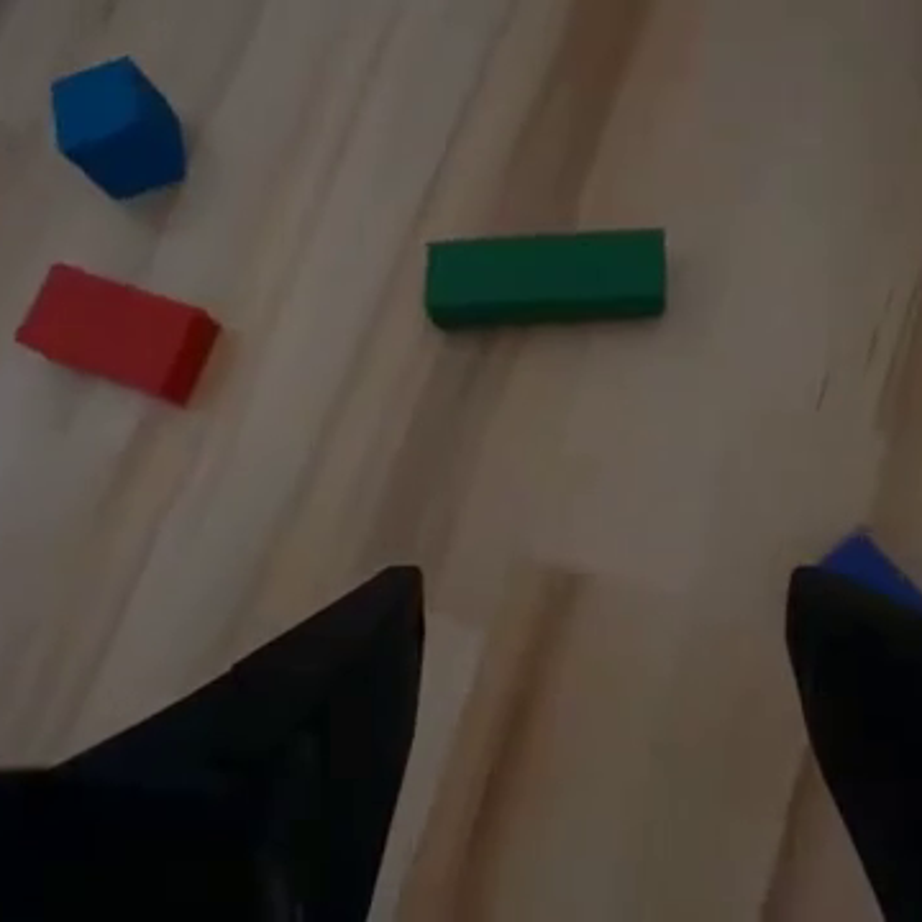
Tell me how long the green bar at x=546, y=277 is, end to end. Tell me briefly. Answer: Around 7.3 cm long.
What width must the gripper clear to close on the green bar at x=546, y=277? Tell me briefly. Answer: roughly 2.7 cm
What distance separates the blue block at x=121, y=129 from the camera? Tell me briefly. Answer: 27.1 cm from the camera.
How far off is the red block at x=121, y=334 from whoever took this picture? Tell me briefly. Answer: It's 26.8 cm away.
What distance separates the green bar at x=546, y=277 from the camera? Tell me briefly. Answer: Close to 25.0 cm.
